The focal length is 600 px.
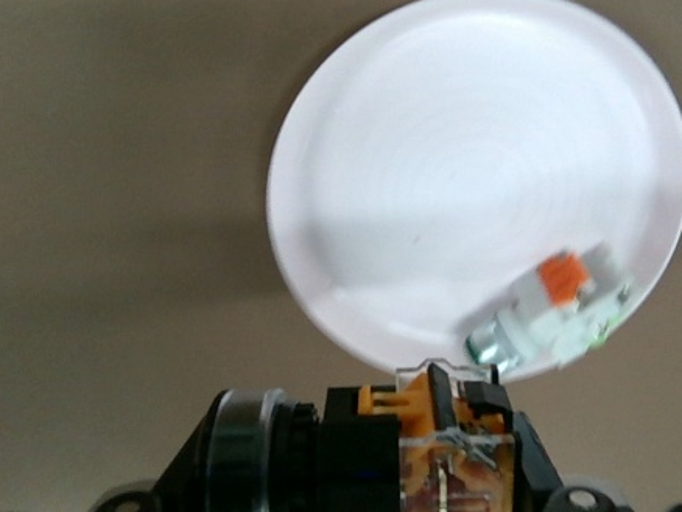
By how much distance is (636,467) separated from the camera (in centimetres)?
34.3

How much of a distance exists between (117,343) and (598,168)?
25.1cm

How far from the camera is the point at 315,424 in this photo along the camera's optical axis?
0.136m

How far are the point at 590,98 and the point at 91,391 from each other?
29.0 cm

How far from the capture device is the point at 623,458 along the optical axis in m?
0.340

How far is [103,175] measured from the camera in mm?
282

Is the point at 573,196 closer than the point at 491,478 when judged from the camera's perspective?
No

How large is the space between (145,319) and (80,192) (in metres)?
0.071

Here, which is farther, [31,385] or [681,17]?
[31,385]

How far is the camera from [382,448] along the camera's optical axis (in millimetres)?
124

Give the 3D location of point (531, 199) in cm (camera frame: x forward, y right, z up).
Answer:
(26.9, 8.8, 2.6)

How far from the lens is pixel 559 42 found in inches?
9.25

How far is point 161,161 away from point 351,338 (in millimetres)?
120

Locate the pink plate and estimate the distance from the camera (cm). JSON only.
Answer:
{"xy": [480, 173], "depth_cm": 26.4}

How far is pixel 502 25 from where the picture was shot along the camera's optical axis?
0.765 feet

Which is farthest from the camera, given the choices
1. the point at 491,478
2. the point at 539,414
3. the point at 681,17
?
the point at 539,414

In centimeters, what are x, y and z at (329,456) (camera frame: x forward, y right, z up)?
(12.6, -0.2, -4.1)

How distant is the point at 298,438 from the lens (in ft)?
0.432
